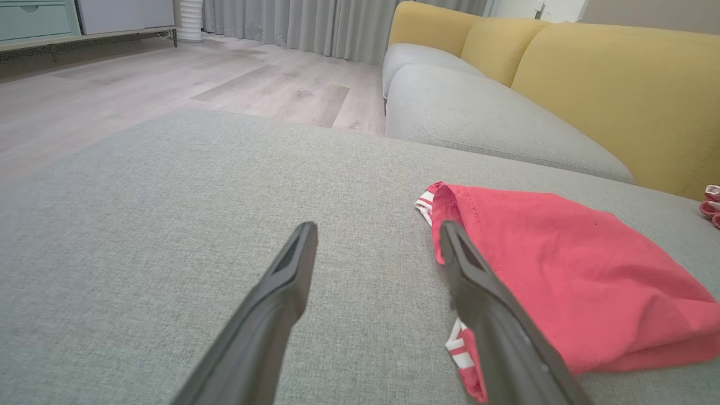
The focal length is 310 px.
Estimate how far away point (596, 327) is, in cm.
18.1
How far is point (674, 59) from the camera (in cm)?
71.9
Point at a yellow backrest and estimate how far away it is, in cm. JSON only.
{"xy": [669, 93], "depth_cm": 71.0}
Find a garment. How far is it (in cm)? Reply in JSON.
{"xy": [625, 313], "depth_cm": 19.1}
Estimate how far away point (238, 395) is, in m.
0.054
